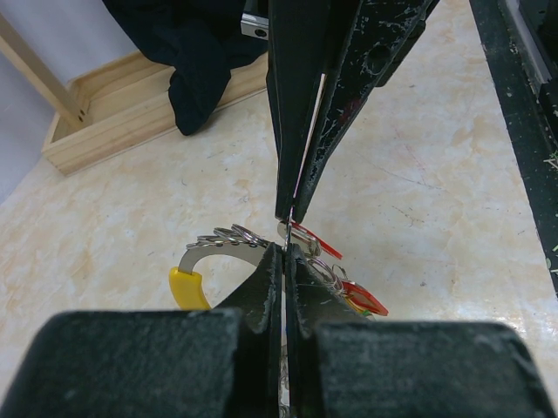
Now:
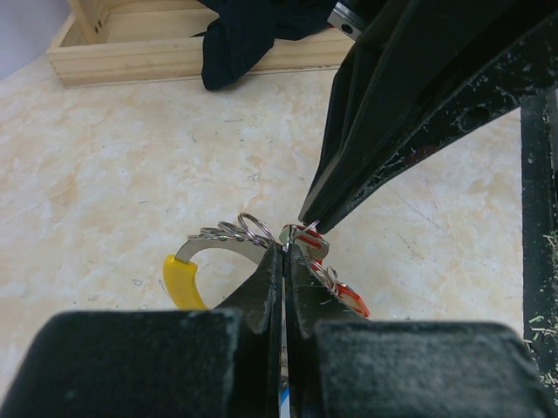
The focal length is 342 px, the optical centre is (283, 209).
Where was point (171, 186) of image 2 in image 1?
[172, 231]
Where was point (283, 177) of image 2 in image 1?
[271, 189]
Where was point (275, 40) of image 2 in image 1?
[231, 71]
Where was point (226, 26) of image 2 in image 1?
[183, 75]
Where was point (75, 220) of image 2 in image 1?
[96, 288]
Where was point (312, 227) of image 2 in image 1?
moved
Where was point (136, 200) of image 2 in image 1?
[144, 254]
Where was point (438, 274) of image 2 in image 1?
[442, 232]
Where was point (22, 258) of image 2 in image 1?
hidden
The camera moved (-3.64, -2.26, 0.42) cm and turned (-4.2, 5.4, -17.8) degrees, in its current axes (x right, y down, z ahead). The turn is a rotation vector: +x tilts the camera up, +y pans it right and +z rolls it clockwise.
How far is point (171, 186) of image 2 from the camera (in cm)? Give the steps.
Match in image 1: (172, 231)
Lens distortion: small
With the camera's turn undone = (172, 231) rotated by (4.2, -5.4, 17.8) degrees = (138, 165)
Disparity in x = 138 − 171 = -33 px
Pixels from centre = 138 − 283 = -145 px
Depth = (focal length × move right − pixels from centre × move ahead) ÷ disparity = (342 × (-3.64) − (-145) × 0.42) ÷ (-33) = (-1244.88 − (-60.9)) ÷ (-33) = -1183.98 ÷ (-33) = 35.9 cm
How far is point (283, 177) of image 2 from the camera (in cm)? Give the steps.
Match in image 1: (271, 189)
Lens distortion: small
With the camera's turn undone = (271, 189) rotated by (4.2, -5.4, 17.8) degrees = (250, 156)
Disparity in x = 250 − 283 = -33 px
Pixels from centre = 250 − 283 = -33 px
Depth = (focal length × move right − pixels from centre × move ahead) ÷ disparity = (342 × (-3.64) − (-33) × 0.42) ÷ (-33) = (-1244.88 − (-13.86)) ÷ (-33) = -1231.02 ÷ (-33) = 37.3 cm
